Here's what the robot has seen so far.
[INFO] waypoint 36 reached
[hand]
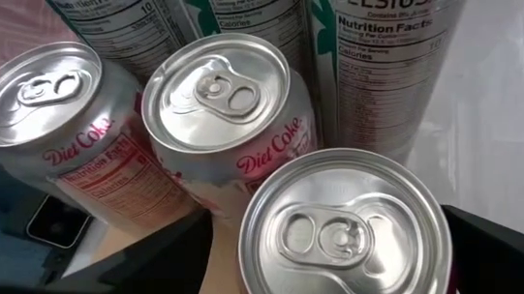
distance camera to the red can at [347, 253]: 83 mm
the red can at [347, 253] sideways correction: right: 4 mm
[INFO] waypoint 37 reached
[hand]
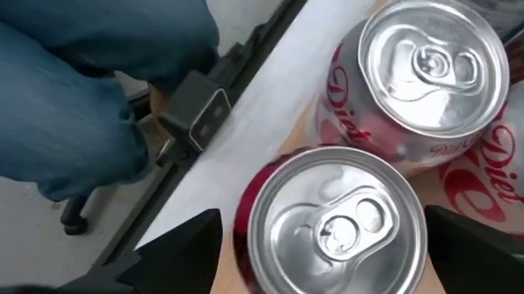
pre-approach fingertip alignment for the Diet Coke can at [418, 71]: right: 34 mm; up: 51 mm
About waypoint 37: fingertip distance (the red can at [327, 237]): 19 mm
